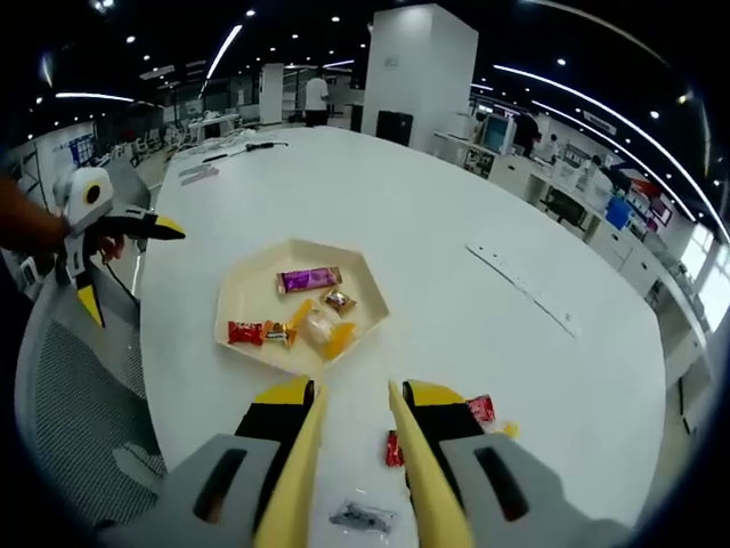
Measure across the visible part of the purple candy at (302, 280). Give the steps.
Actual size: about 8.1 cm
Endpoints: (280, 283), (340, 276)
Apparent size = sqrt((340 - 280)^2 + (283 - 276)^2) = 60 px
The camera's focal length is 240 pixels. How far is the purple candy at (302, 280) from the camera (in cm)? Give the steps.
Depth = focal length * actual size / apparent size = 240 * 8.1 / 60 = 32.4 cm
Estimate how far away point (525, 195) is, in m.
1.801
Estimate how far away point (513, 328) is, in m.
0.304
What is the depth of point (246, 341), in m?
0.245
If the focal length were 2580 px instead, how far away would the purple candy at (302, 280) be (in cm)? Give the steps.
Depth = focal length * actual size / apparent size = 2580 * 8.1 / 60 = 348.3 cm
